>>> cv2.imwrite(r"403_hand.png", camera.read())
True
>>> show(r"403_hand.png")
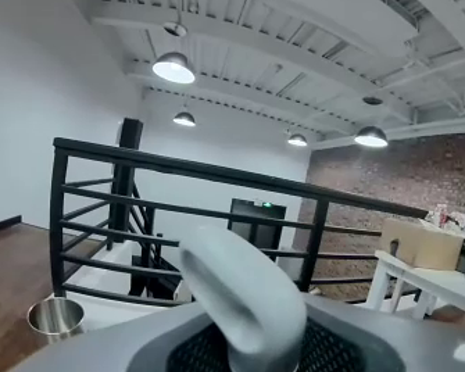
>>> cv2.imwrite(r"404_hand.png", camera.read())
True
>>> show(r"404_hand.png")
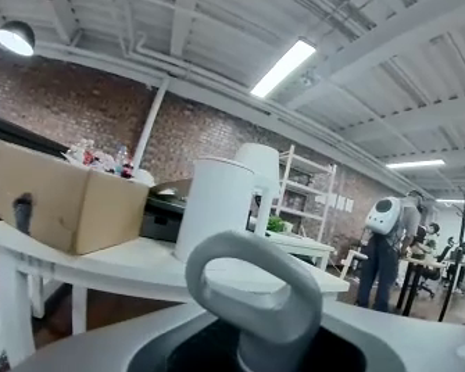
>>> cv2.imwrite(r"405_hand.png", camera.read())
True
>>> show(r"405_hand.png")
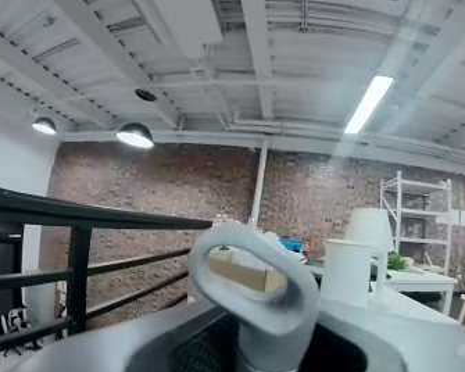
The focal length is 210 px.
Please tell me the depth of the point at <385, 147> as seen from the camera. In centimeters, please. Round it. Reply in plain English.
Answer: Maybe 316 cm.
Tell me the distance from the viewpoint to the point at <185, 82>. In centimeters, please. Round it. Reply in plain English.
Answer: Around 243 cm.
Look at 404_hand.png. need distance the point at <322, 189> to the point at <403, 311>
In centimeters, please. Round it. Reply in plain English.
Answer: ~255 cm
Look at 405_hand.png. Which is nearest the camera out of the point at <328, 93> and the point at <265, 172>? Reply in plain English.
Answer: Should be the point at <328, 93>.
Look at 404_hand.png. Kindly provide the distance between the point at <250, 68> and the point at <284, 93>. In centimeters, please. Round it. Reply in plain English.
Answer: Around 70 cm, point to point.
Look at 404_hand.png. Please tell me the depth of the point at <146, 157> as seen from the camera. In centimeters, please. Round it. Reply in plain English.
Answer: Roughly 305 cm from the viewpoint.
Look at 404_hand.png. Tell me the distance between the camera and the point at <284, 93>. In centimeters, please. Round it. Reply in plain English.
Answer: Somewhere near 324 cm.
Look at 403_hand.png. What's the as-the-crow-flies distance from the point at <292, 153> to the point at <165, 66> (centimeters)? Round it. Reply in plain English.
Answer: Around 508 cm.
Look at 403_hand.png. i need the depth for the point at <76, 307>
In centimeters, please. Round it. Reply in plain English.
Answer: Roughly 73 cm.
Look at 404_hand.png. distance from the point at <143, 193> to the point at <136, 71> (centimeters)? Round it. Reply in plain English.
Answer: Approximately 330 cm.
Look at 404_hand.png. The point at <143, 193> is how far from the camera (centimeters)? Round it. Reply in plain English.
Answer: Depth: 47 cm.
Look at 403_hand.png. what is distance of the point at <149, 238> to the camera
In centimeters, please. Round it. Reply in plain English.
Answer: Looks like 98 cm.
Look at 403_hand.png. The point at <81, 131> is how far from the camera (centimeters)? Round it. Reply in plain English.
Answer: Depth: 291 cm.
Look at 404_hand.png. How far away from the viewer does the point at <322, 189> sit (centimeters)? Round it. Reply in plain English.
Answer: 391 cm or so.
